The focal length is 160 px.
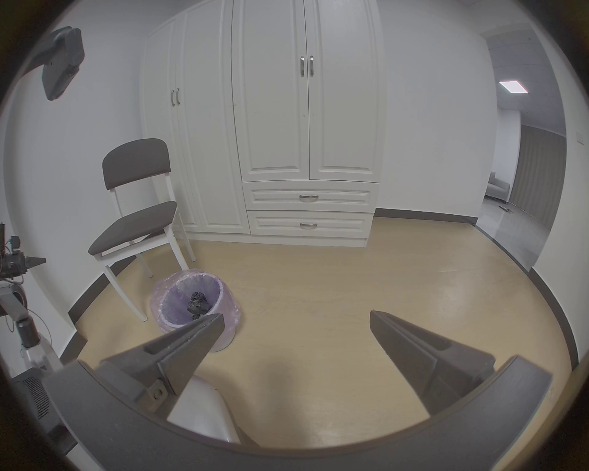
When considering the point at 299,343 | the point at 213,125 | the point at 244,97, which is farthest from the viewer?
the point at 213,125

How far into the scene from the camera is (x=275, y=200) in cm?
93.4

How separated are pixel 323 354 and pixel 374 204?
809 millimetres

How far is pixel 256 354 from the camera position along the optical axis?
493mm

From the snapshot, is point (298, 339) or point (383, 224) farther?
point (383, 224)

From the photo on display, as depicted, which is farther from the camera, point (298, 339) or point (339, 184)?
point (339, 184)

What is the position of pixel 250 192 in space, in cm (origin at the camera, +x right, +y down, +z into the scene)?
(-26.5, -26.1, 92.7)

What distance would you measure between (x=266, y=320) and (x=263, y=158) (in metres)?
0.814

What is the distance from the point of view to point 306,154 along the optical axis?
0.785m

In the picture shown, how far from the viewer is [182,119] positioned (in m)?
0.715

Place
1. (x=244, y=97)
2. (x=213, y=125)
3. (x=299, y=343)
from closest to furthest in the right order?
(x=299, y=343), (x=244, y=97), (x=213, y=125)

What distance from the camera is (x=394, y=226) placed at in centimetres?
129.5

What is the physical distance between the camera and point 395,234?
1.171 meters

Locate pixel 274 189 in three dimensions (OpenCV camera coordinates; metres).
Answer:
(-0.115, -0.269, 0.898)

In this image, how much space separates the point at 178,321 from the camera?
16.89 inches

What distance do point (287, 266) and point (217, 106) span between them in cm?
100.4

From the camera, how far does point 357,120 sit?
2.161ft

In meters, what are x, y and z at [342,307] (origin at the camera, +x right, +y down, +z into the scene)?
(0.218, 0.322, 0.661)

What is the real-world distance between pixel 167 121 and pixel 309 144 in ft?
3.090

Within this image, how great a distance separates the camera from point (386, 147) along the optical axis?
44.67 inches

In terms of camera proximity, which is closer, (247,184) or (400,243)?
(247,184)

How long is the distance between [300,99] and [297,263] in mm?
892

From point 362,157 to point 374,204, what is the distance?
28.0 centimetres
